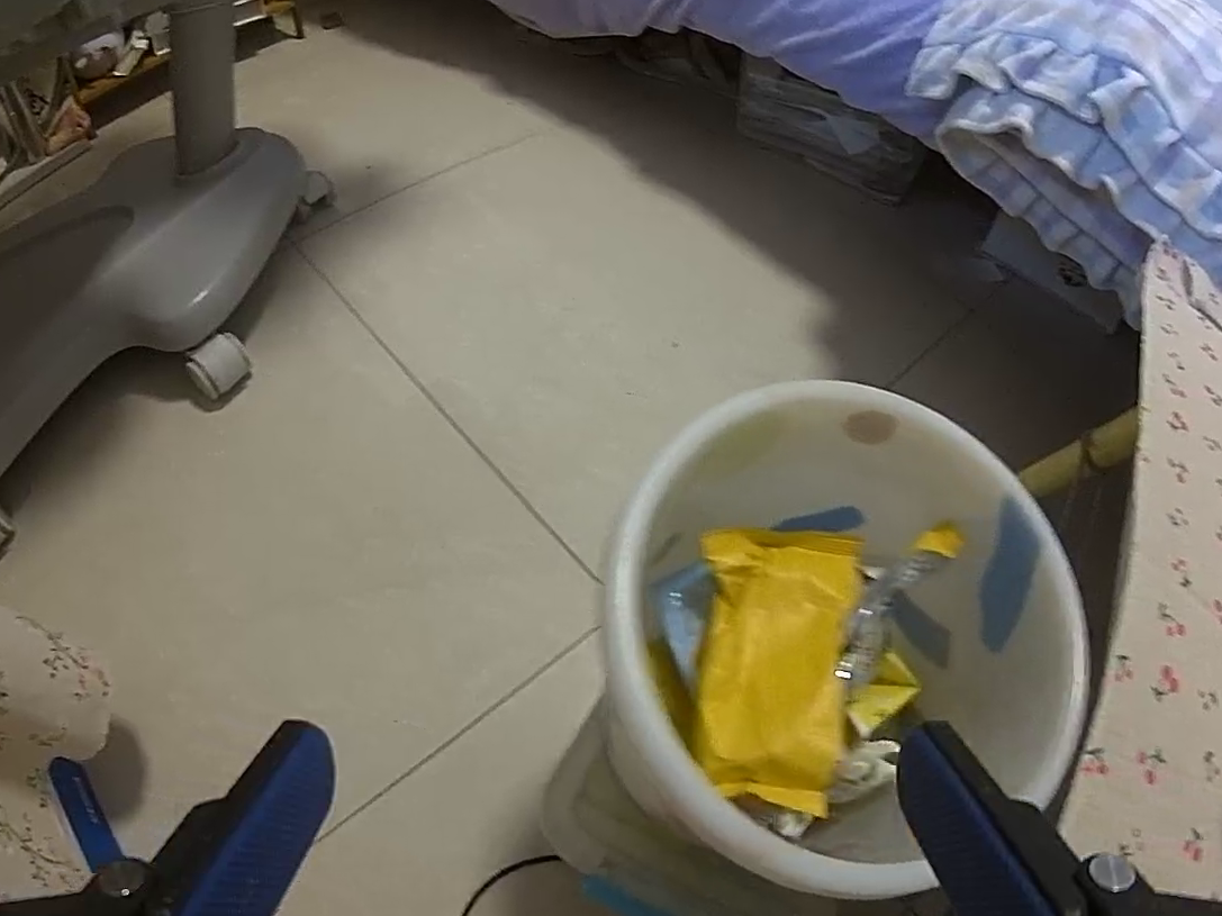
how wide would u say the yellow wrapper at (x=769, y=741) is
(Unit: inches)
2.1
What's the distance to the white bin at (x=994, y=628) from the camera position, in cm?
26.5
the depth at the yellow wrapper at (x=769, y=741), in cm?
24.9
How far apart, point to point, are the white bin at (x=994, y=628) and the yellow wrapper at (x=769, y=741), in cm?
11.3
